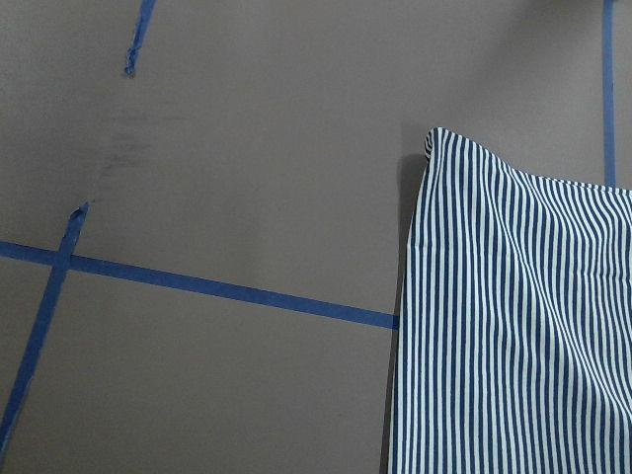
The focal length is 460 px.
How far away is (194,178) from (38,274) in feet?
0.399

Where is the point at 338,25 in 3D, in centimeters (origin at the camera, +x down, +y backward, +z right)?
(-18.0, -38.5, 1.9)

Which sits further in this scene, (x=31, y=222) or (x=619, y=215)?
(x=619, y=215)

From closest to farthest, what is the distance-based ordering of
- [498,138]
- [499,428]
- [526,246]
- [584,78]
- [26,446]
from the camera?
[26,446] < [499,428] < [526,246] < [498,138] < [584,78]

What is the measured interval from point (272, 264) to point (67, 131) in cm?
17.8

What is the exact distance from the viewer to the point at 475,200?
1.145 feet

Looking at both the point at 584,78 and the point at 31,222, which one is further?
the point at 584,78

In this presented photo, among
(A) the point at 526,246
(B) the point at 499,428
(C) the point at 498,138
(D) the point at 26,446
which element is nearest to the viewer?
(D) the point at 26,446

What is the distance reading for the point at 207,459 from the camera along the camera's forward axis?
289 mm

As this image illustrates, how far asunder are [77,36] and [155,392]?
0.276 metres

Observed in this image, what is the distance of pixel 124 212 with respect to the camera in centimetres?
32.3

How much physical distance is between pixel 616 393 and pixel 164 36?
43.3 centimetres

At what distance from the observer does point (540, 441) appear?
0.314 meters

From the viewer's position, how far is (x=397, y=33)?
1.282 feet

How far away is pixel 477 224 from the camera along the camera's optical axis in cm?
34.5

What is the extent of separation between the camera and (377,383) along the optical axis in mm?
313

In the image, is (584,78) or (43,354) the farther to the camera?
(584,78)

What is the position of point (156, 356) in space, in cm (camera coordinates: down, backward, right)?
(7.7, -30.1, -10.5)

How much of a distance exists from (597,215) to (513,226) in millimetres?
72

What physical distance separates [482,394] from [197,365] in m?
0.195

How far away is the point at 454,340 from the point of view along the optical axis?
1.062 ft

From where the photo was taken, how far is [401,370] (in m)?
0.315

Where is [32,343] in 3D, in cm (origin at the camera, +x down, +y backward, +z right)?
(6.7, -29.4, -18.3)
